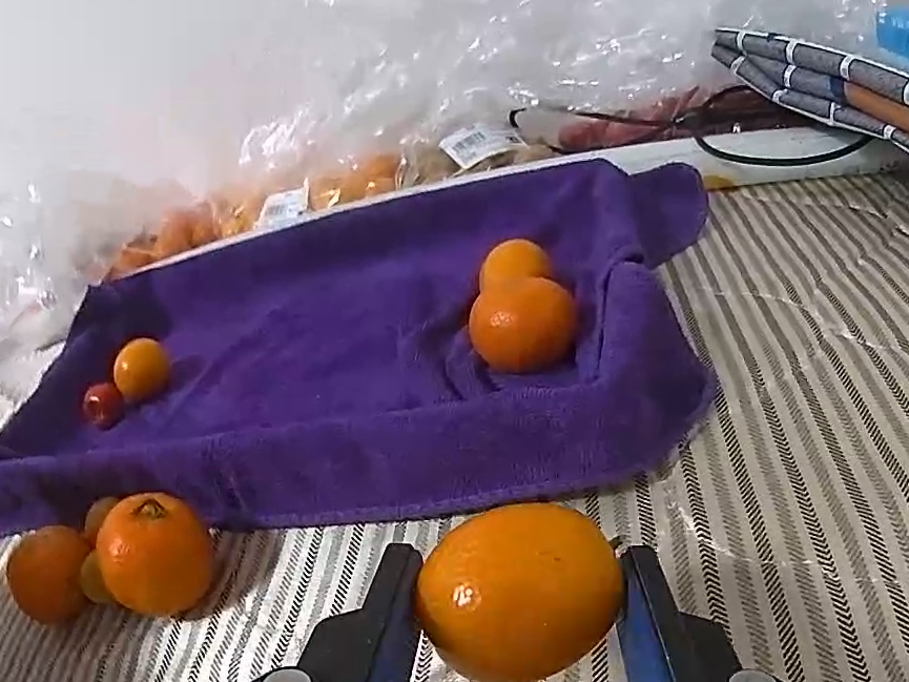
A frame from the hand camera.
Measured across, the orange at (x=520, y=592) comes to 3 cm.
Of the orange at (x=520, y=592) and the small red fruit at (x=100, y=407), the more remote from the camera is the small red fruit.
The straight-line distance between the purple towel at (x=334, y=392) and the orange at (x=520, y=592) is 20 cm.
